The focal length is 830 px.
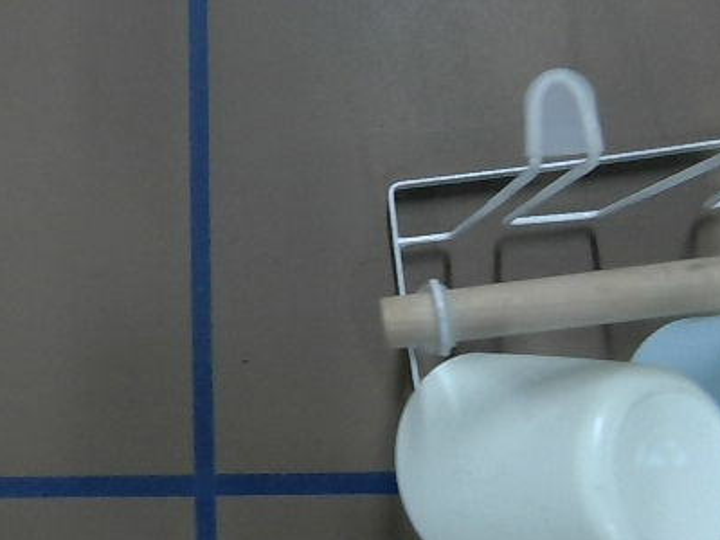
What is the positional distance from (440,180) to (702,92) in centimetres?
12.8

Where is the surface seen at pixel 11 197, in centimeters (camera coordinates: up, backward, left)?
(3.6, -40.3, 17.4)

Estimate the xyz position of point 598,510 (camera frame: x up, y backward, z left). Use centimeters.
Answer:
(-6.2, -22.4, -6.1)

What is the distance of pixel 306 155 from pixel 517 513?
211mm

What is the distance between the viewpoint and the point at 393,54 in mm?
402

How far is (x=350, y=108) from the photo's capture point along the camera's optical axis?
0.400m

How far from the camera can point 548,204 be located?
393 millimetres

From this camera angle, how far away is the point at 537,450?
237mm

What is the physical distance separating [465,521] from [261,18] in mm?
259

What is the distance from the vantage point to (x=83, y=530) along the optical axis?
1.280 ft

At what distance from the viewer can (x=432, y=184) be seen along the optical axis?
0.394 meters

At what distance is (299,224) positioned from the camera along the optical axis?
0.397 m

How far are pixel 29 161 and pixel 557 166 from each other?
0.256 meters

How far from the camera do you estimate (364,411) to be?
0.390m

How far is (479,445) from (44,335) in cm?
23.7

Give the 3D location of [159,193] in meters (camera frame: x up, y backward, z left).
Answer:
(0.037, -0.401, 0.098)

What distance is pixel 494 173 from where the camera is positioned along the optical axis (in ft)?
1.279

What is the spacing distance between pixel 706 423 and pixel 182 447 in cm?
23.8
